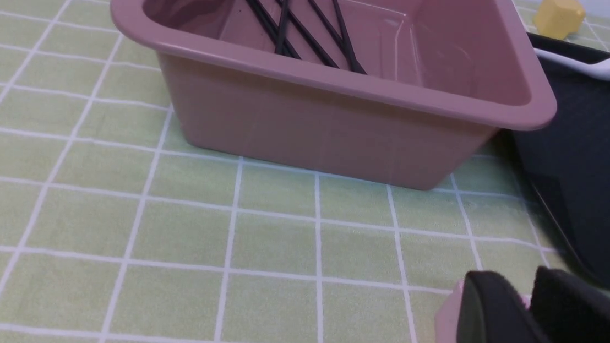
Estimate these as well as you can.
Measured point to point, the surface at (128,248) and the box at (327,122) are 13 cm apart.
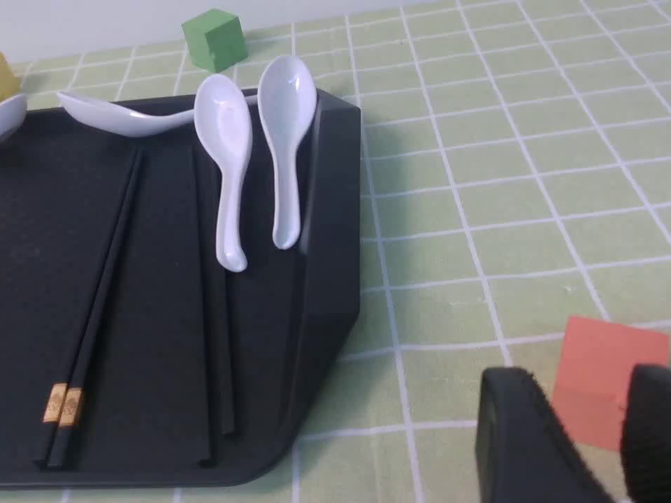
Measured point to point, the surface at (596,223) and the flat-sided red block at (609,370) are 12 cm apart.
